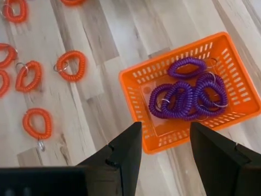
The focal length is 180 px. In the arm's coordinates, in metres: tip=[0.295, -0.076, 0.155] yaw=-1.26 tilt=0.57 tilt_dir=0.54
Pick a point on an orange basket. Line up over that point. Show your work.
Orange basket: pixel (192, 98)
Going straight down, the gripper lands at: (174, 131)
Gap right in the picture ≈ 0.026 m
Gap up in the picture ≈ 0.044 m
Picture right, in the arm's axes = (cos(yaw), sin(yaw)) = (cos(-1.26), sin(-1.26)) = (0.306, -0.952)
Picture up, in the arm's axes = (-sin(yaw), cos(yaw)) = (0.952, 0.306)
Move = gap right × picture right + gap up × picture up = 0.026 × (0.306, -0.952) + 0.044 × (0.952, 0.306) = (0.050, -0.011) m
New position = tip + move = (0.295, -0.076) + (0.050, -0.011) = (0.345, -0.087) m
Length of the move = √(0.050² + (-0.011)²) = 0.051 m
Lined up before the move (within 0.02 m)? 0.051 ≥ 0.02, so no
